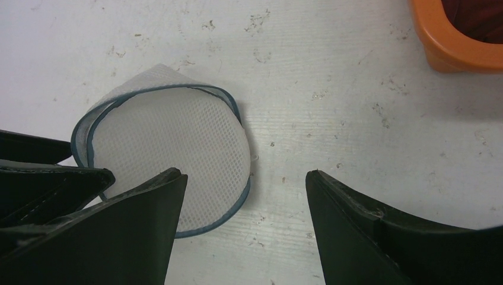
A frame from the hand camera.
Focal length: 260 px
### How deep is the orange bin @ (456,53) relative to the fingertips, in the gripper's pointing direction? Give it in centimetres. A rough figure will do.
6 cm.

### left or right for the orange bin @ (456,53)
Right.

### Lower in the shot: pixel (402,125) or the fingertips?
The fingertips.

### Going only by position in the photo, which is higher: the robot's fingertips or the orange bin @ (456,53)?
The orange bin @ (456,53).

